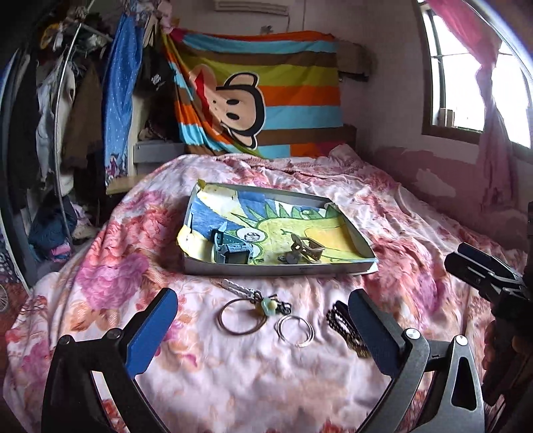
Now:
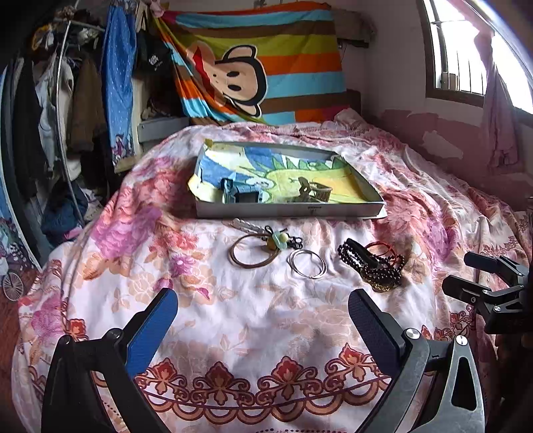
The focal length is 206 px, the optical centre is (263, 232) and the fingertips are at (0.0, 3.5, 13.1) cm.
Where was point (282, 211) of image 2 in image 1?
[272, 271]
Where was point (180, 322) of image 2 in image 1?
[169, 388]
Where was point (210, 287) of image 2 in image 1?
[197, 353]
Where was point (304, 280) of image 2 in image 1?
[290, 349]
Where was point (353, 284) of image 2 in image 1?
[339, 353]
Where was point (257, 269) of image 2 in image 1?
[244, 337]
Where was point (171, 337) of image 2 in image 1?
[161, 403]
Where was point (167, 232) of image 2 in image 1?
[154, 290]
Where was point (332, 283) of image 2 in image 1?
[318, 353]
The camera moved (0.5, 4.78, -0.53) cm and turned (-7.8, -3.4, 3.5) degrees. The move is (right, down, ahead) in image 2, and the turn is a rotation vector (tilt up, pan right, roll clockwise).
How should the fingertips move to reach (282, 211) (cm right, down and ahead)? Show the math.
Match in image 1: (272, 271)
Lens distortion: small
Corrected for the turn = (272, 271) rotated by (7.8, 3.4, -3.5) degrees = (286, 242)
Parallax in y = 242 - 211 = 31 px
Pixels from centre = 242 - 232 = 10 px
Depth = (focal length * move down - pixels from centre * move ahead) / parallax = (206 * 4.78 - 10 * (-0.53)) / 31 = (984.68 - (-5.3)) / 31 = 989.98 / 31 = 31.9 cm
Right of the camera = (x - centre x) * depth / focal length = (282 - 263) * 31.9 / 206 = 2.9 cm
Down from the camera = (y - centre y) * depth / focal length = (211 - 232) * 31.9 / 206 = -3.3 cm
Offset = (right, down, depth) - fingertips = (2.9, -3.3, 31.9) - (0.0, 3.5, 13.1) = (2.9, -6.8, 18.8) cm
Between the fingers? no
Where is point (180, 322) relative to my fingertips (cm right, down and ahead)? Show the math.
Match in image 1: (169, 388)
Lens distortion: too large to triangulate
Depth by eye: about 16.4 cm
Right of the camera: about -7.6 cm
Down from the camera: about 8.3 cm
Offset = (right, down, depth) - fingertips = (-7.6, 8.3, 16.4) - (0.0, 3.5, 13.1) = (-7.6, 4.8, 3.3) cm
Between the fingers? no
